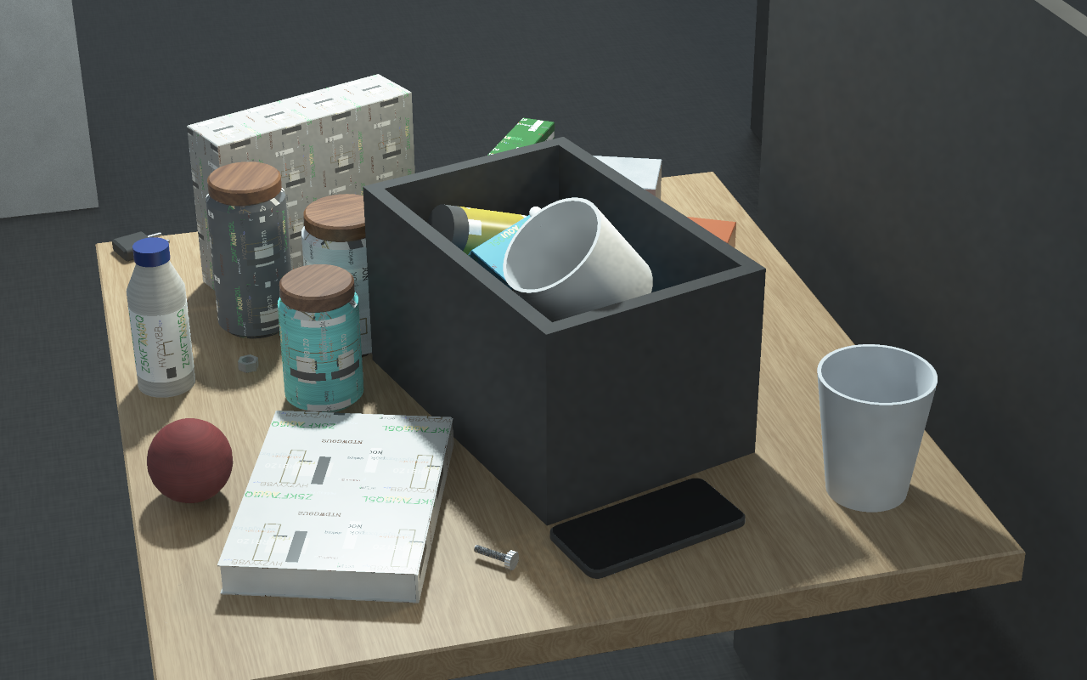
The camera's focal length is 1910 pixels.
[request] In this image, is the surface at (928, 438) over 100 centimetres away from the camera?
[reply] yes
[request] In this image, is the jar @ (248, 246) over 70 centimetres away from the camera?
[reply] yes
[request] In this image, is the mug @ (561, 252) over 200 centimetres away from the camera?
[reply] no
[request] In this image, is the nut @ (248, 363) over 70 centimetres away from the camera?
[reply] yes
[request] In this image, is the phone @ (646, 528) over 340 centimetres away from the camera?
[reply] no
